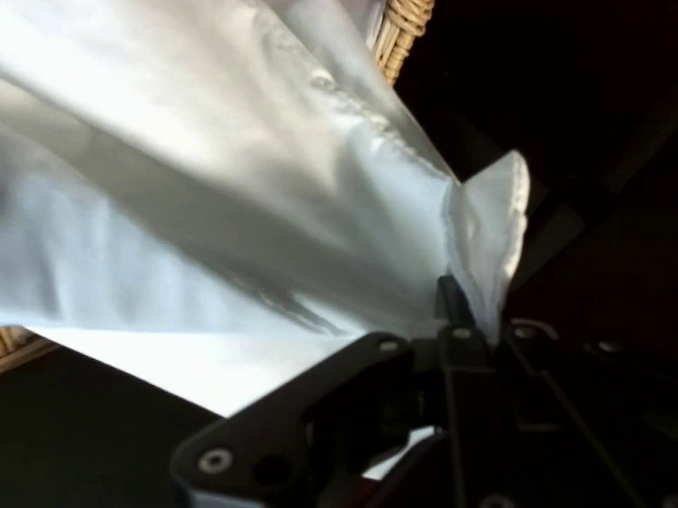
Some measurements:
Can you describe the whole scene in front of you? A large piece of white fabric with stitched edges stretches across the view, and my black gripper has hold of part of it. Bits of a tan wicker basket show from beneath the cloth. The rest of the surroundings are very dark, so little else can be made out.
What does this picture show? A black gripper is holding the edge of a white cloth that is draped over a wicker basket against a dark background.
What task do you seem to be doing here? I seem to be moving a white cloth into or out of a wicker basket.
Kindly provide the distance between the pillow case located at x=248, y=190 and the spot at pixel x=221, y=281. I need it in cm. Roughly is fine. Answer in JSON. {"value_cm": 4}
what depth is the pillow case located at x=248, y=190 at
I need it in cm. Roughly is fine. Answer in JSON. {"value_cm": 21}
i need the depth for the spot at pixel x=1, y=184
I need it in cm. Roughly is fine. Answer in JSON. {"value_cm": 20}
